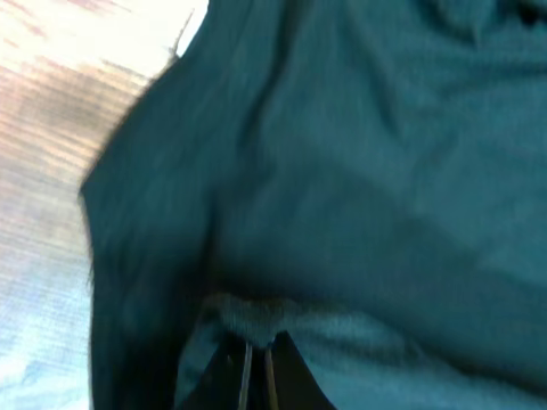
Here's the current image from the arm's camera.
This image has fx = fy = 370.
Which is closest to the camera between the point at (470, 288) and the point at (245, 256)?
the point at (245, 256)
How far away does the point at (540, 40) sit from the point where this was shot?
20.2 cm
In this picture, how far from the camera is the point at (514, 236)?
22.3 cm
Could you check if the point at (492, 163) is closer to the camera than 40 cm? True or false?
true
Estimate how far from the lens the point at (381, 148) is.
18.9 cm
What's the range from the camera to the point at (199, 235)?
17.7 cm
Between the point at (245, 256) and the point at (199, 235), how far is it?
2.5 cm
